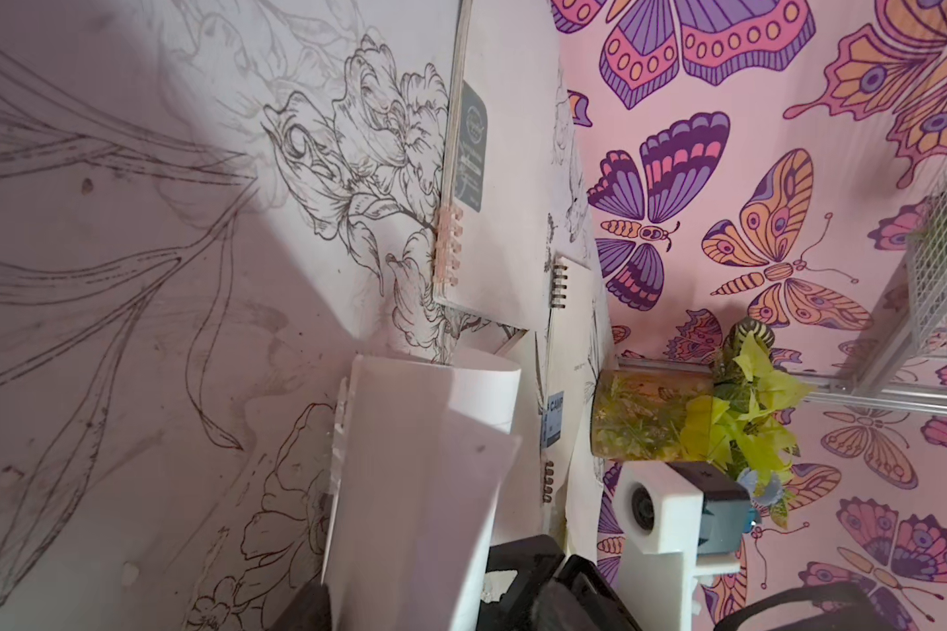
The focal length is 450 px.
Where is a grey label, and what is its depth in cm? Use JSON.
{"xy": [470, 171], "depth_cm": 27.8}
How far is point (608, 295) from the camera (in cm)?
78.2
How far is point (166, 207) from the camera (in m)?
0.134
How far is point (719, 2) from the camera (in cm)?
39.2
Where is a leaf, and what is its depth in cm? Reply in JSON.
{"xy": [65, 468], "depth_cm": 11.8}
